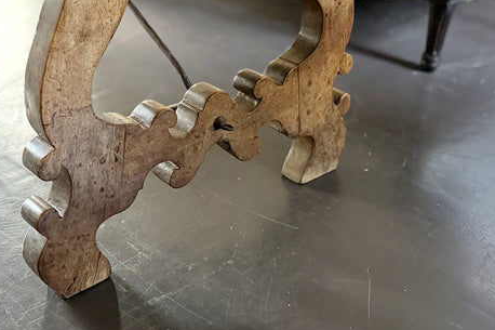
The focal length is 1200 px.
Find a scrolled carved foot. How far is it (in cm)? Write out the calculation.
Position in the image: (62, 251)
Endpoints: (23, 207), (93, 286)
Apparent size = √((93 − 23)² + (286 − 207)²) = 106 px
Actual size ≈ 17.1 cm
Distance = focal length × actual size ÷ apparent size = 1200 × 17.1 ÷ 106 = 193.6 cm
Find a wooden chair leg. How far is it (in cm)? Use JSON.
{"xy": [437, 31], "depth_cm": 257.4}
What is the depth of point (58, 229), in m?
1.93
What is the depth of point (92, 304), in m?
1.97
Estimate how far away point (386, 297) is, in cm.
198.3
